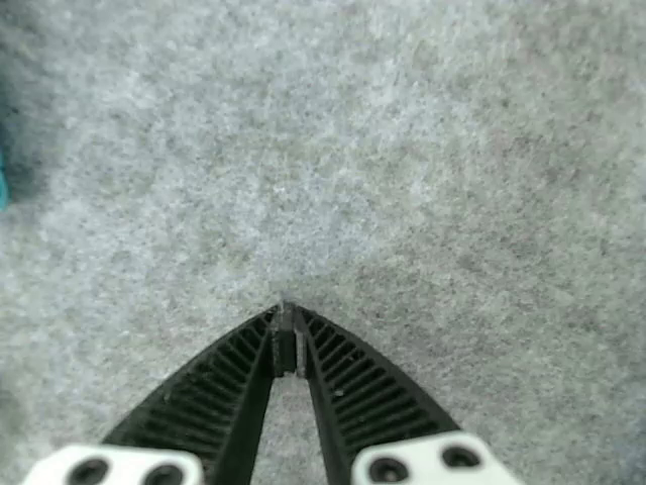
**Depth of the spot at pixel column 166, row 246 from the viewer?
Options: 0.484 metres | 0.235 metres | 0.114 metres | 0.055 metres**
0.114 metres

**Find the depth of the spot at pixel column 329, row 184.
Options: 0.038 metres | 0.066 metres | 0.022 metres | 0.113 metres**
0.113 metres

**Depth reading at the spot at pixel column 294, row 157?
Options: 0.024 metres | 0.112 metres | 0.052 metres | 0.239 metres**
0.112 metres

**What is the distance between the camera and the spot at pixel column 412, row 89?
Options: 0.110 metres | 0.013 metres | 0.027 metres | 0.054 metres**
0.110 metres

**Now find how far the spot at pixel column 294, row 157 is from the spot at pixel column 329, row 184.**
0.011 metres.

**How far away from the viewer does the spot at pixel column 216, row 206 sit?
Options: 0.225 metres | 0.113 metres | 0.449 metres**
0.113 metres

